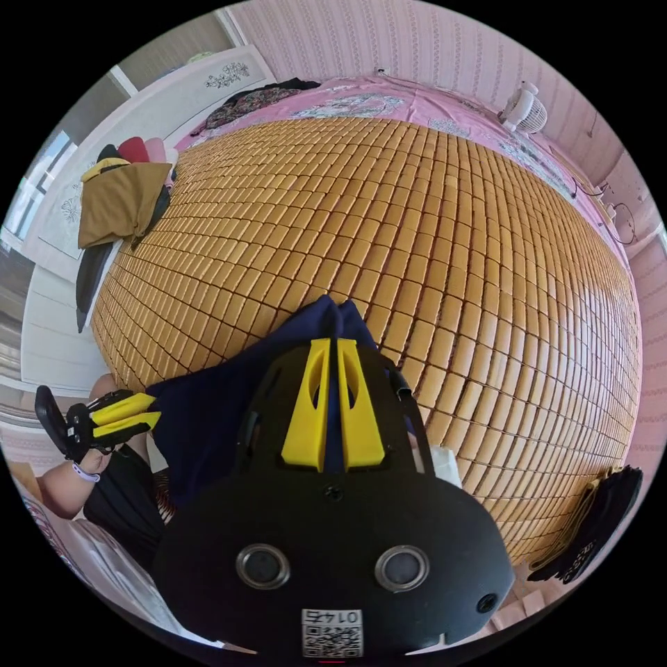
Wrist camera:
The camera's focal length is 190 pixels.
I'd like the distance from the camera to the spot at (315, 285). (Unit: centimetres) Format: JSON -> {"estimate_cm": 22.7}
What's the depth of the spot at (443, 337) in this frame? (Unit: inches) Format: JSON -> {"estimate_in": 7.7}
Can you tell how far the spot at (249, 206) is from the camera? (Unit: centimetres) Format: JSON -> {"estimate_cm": 27.8}
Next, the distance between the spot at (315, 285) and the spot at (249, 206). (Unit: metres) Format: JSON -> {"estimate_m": 0.220}
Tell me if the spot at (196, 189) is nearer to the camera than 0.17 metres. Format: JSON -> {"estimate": false}
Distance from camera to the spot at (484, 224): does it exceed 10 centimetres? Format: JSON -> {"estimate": true}
